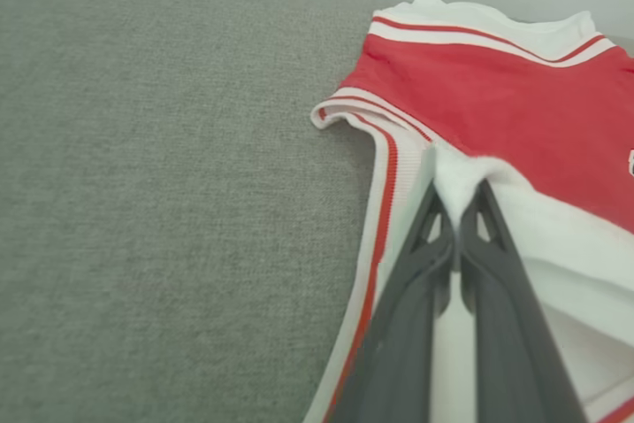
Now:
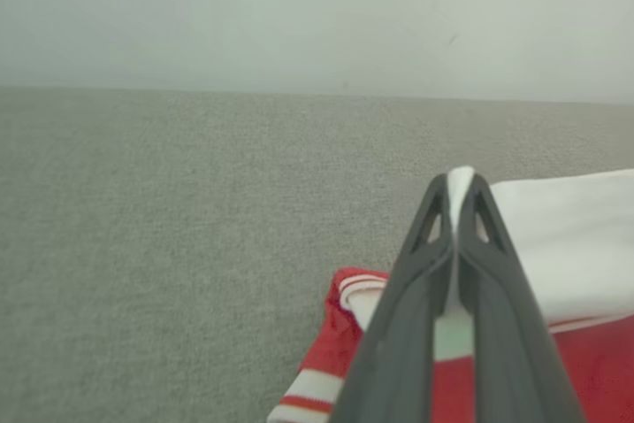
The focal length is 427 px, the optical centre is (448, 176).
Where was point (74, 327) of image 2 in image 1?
[179, 198]
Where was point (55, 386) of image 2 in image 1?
[159, 256]
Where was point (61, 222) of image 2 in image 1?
[164, 88]
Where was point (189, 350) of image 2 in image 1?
[301, 240]
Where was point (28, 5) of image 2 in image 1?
out of view
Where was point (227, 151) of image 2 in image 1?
[332, 42]
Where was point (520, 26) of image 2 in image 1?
out of view
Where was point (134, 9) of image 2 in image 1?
out of view
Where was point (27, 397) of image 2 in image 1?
[129, 264]
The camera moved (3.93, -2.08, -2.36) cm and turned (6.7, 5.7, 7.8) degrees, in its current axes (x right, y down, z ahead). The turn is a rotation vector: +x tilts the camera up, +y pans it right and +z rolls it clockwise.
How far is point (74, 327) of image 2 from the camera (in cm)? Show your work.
In image 1: (179, 198)
Lens distortion: too large to triangulate
Depth by eye ≈ 15.5 cm
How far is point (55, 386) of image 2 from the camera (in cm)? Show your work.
In image 1: (159, 256)
Lens distortion: too large to triangulate
Depth by eye ≈ 13.9 cm
